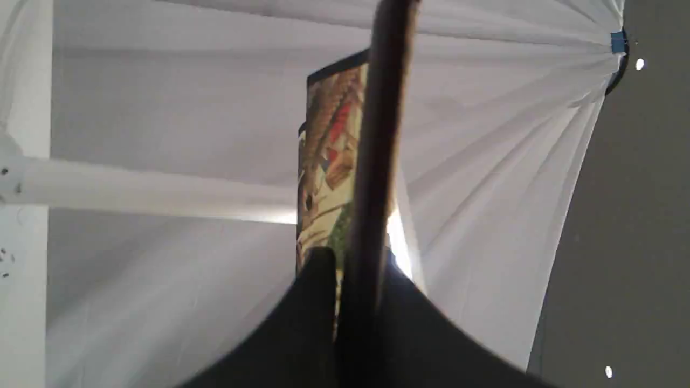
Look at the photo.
In the real scene, the white frame bar seen at 151,189 and the spot at pixel 682,189 are separated by 240cm, point to point.
The spot at pixel 488,366 sits 7cm from the camera.
In this image, the depth of the spot at pixel 537,310 is roughly 148cm.
The white frame bar seen at 151,189 lies at roughly 35cm from the camera.
